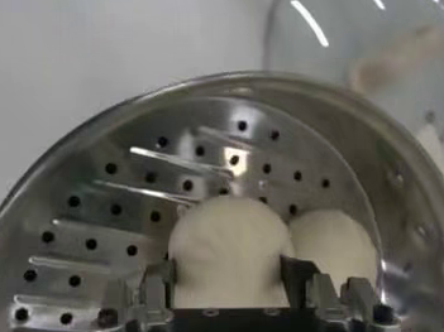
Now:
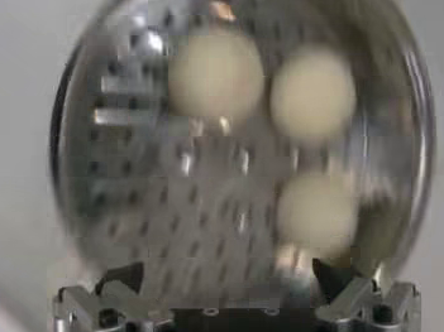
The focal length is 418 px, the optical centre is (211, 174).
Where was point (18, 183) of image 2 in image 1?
out of view
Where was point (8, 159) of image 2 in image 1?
out of view
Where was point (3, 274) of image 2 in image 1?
out of view
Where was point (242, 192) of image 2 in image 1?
out of view
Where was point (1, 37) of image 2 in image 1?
out of view
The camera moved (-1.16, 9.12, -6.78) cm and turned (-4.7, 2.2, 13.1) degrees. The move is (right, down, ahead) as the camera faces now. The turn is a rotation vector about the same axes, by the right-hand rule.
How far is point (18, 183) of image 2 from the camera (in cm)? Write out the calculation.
In image 1: out of view, so can't triangulate
Estimated depth ≈ 41.9 cm
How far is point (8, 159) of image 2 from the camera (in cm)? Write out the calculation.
In image 1: out of view, so can't triangulate
Estimated depth ≈ 41.4 cm
